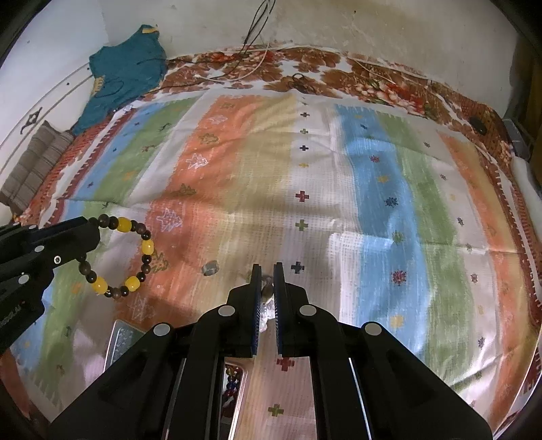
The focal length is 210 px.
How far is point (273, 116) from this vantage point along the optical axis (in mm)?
415

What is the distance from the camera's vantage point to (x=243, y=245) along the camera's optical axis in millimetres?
266

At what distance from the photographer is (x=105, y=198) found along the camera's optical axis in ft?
1.014

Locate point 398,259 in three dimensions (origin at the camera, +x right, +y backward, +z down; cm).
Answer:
(17.3, -24.1, 5.2)

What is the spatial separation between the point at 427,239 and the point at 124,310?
1.476 feet

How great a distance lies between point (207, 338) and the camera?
0.201 ft

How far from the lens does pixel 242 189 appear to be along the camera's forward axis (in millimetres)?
312

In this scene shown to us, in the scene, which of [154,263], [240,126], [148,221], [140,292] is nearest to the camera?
[140,292]

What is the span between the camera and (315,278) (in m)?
0.236

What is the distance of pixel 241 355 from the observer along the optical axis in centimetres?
6.6

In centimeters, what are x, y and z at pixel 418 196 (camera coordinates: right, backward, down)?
(26.6, -30.5, -4.5)

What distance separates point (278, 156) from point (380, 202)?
0.185 metres

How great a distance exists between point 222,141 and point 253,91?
9.67 inches

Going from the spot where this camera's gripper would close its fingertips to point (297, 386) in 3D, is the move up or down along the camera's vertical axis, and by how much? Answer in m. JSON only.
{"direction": "down", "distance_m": 0.135}

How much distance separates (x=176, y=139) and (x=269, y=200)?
260mm

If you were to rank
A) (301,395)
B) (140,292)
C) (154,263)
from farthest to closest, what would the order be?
(154,263) → (140,292) → (301,395)

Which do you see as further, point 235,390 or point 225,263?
point 225,263

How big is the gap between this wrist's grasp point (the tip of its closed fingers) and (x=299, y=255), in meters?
0.130

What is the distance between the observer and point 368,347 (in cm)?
5.5

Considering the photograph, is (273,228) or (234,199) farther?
(234,199)

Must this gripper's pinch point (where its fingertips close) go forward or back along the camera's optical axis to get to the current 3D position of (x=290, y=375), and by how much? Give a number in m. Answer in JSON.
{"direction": "forward", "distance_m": 0.046}

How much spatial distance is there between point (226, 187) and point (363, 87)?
1.870ft

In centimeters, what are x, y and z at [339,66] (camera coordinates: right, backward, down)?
(24.5, -55.7, -54.6)

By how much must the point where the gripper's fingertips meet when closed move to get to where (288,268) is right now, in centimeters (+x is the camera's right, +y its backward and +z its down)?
(2.1, -11.8, 2.0)

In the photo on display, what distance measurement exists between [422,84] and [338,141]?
0.618 metres

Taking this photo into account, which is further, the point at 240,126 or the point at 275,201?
the point at 240,126

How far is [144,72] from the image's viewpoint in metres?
0.557
